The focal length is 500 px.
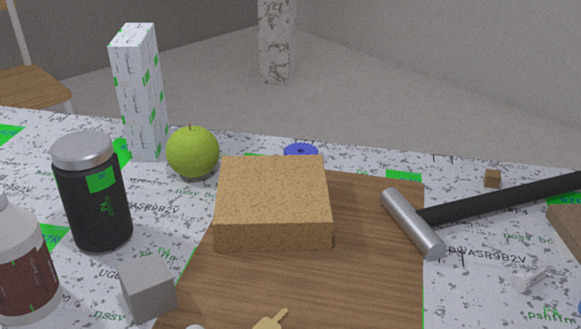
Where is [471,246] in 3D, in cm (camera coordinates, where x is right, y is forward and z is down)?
(21.4, 59.3, 9.6)

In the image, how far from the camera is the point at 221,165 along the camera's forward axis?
2.147 feet

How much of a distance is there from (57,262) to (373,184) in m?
0.407

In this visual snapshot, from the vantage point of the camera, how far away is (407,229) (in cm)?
59.3

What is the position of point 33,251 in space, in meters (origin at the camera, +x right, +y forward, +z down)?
(-0.239, 0.469, 0.081)

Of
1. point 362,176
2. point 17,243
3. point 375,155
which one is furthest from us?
point 375,155

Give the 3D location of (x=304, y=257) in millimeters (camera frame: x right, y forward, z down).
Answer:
(16, 576, 106)

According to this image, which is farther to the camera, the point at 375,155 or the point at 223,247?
the point at 375,155

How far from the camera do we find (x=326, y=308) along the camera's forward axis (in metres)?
0.514

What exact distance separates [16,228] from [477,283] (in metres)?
0.464

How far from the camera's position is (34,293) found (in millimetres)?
483

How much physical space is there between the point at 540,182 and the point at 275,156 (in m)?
0.348

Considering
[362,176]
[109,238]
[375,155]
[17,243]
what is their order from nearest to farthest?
[17,243], [109,238], [362,176], [375,155]

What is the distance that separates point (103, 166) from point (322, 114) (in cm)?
230.3

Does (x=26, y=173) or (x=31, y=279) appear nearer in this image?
(x=31, y=279)

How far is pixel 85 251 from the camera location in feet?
1.909

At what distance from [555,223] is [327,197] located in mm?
282

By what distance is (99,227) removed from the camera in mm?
554

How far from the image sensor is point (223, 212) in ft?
1.883

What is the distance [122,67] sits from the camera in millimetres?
657

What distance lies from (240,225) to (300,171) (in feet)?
0.402

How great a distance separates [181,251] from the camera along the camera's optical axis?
1.915ft

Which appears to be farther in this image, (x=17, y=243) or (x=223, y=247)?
(x=223, y=247)
